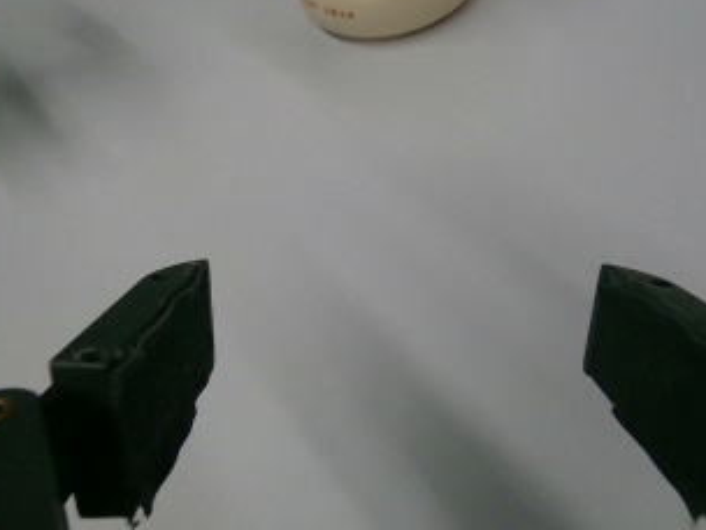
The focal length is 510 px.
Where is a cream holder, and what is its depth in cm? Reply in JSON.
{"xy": [363, 3], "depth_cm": 24.7}
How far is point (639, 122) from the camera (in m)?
0.195
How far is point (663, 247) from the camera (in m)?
0.165
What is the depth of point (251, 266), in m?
0.203
